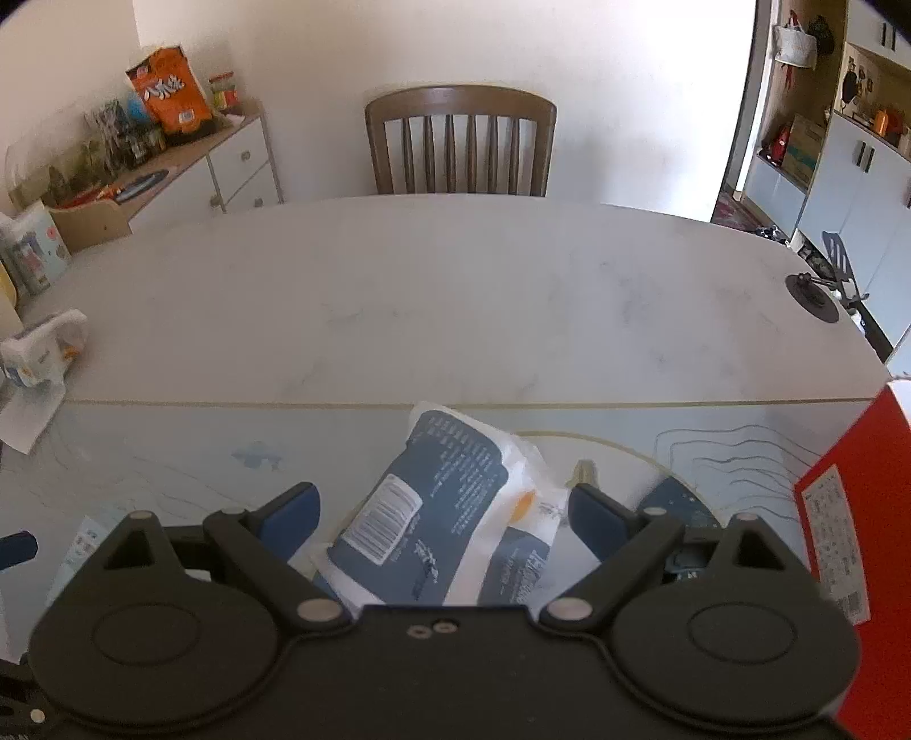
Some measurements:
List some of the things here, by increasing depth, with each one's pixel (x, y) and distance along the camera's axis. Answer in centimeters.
blue and white package: [470, 512]; 18.2 cm
orange snack bag: [165, 83]; 59.0 cm
white cabinet: [192, 196]; 65.1 cm
glass jar: [222, 86]; 73.3 cm
white drawer cabinet: [236, 160]; 78.5 cm
brown wooden chair: [472, 101]; 83.2 cm
white drawer cabinet: [261, 190]; 93.9 cm
white cabinet: [766, 186]; 192.2 cm

